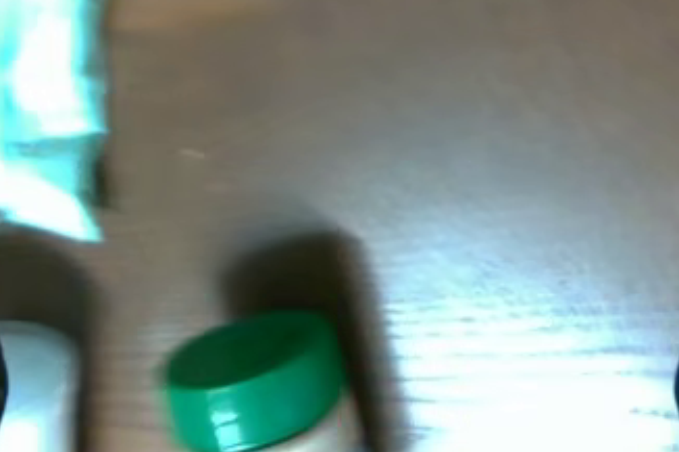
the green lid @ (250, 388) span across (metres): 0.061
